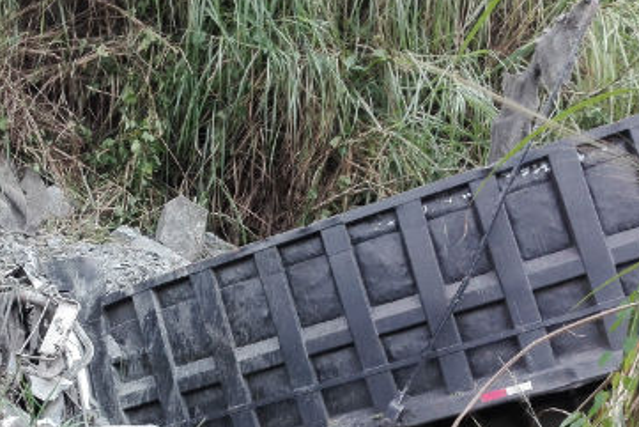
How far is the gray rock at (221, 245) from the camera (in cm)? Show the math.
Opposite edges: (203, 248), (238, 248)
Real size ≈ 23.5 cm
Size in the image = 238 - 203 = 35 px
Focal length ≈ 1070 px
Distance = focal length * real size / size in the image = 1070 * 23.5 / 35 = 718.4 cm
